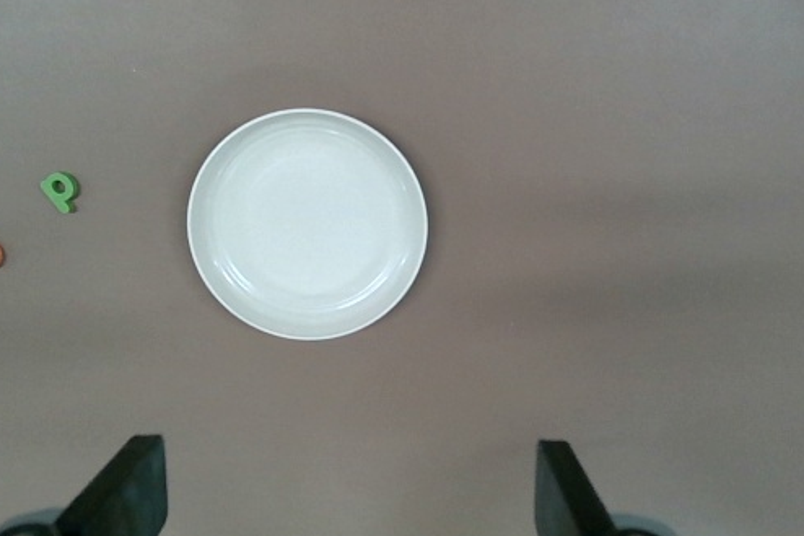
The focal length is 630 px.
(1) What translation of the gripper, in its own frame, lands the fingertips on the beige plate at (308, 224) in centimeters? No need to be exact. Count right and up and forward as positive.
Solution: [-6, 2, 38]
